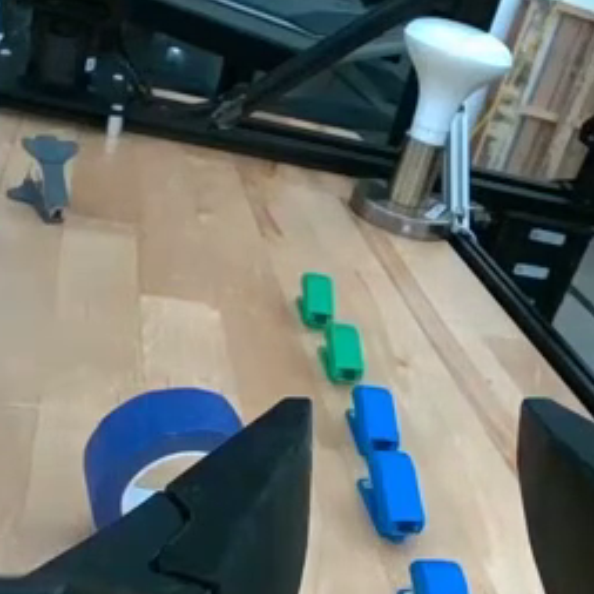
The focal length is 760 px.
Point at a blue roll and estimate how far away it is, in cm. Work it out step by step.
Location: (177, 421)
Edge pixels: (87, 485), (214, 392)
Apparent size = sqrt((214 - 87)^2 + (485 - 392)^2) = 157 px
True size: about 5.1 cm
Distance = focal length * true size / apparent size = 760 * 5.1 / 157 = 24.7 cm
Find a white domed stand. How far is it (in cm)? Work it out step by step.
Location: (459, 55)
Edge pixels: (389, 231), (466, 27)
Apparent size = sqrt((466 - 389)^2 + (231 - 27)^2) = 218 px
True size: about 18.9 cm
Distance = focal length * true size / apparent size = 760 * 18.9 / 218 = 65.9 cm
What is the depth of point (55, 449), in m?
0.331
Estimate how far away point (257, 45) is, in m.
1.170
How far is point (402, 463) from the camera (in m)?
0.360
